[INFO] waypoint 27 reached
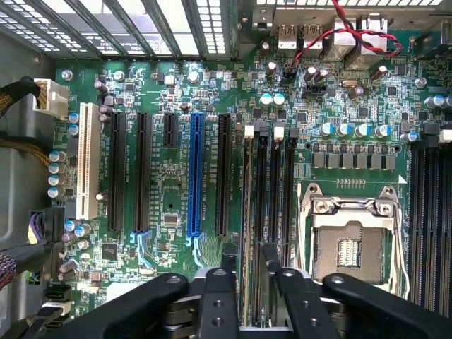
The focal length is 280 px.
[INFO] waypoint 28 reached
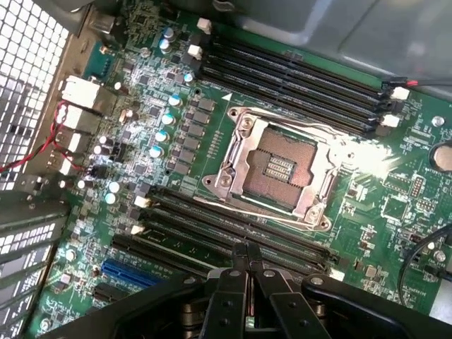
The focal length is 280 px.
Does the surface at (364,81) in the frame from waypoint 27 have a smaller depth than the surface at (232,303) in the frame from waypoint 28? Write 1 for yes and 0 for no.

0

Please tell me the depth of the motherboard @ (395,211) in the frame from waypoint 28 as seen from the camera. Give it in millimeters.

206 mm

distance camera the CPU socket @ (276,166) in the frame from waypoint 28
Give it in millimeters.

210 mm

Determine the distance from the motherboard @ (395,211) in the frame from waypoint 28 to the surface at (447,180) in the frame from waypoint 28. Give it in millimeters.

44 mm

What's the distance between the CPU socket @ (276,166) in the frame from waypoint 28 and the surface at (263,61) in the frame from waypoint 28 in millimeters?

80 mm

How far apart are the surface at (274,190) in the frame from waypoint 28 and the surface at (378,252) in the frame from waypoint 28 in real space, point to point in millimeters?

90 mm

